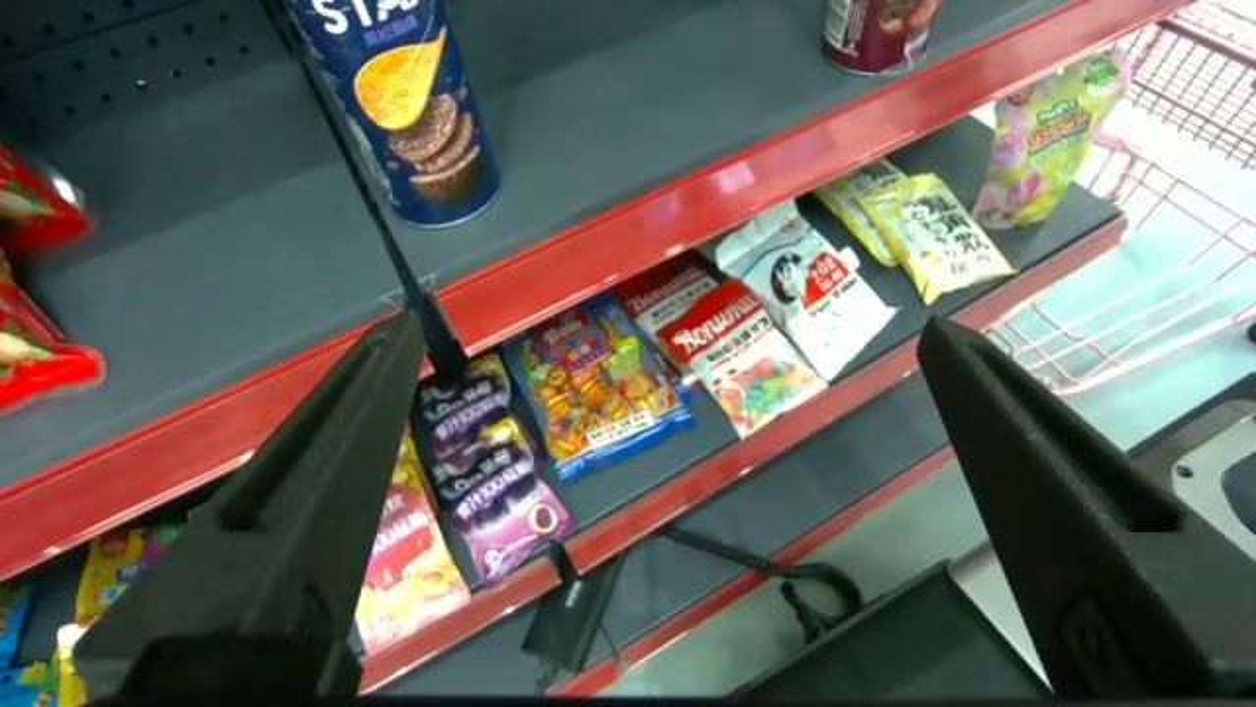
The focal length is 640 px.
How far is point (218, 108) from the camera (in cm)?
45.9
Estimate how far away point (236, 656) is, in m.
0.064
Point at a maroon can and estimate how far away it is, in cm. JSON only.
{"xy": [866, 50], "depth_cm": 39.8}
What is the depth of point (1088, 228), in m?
0.877
